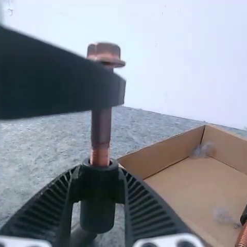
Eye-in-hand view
Input: Quick one: depth of the black sleeve at <97, 193>?
Output: 11.8 centimetres.
Input: Give me the range from the camera to the cardboard box at <187, 177>.
Output: 29.3 centimetres.
Input: quick check: the point at <233, 85> or the point at <162, 107> closer to cam?
Output: The point at <233, 85>.
Input: What's the distance from my viewpoint to the point at <93, 237>?
Output: 19.3 centimetres.
Input: please estimate depth for the point at <194, 204>
Output: 25.3 centimetres.
